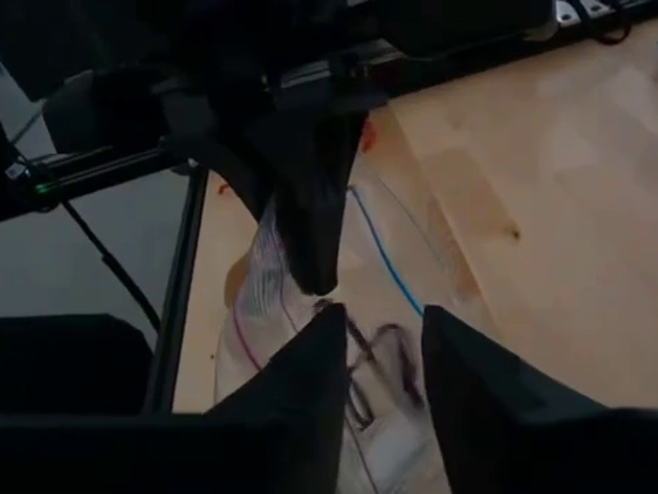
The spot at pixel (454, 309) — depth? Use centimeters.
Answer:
about 27.2 cm
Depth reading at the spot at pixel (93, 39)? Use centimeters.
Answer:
about 9.2 cm
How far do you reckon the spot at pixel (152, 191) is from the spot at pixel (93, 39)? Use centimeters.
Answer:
about 192.9 cm
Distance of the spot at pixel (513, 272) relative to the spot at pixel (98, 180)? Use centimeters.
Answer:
about 46.3 cm
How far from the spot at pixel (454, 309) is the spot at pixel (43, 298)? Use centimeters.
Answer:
about 174.2 cm
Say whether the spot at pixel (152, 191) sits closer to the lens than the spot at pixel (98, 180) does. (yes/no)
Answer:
no
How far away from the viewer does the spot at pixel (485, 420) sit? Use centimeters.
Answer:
about 6.5 cm
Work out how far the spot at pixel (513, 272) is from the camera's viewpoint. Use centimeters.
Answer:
about 27.8 cm
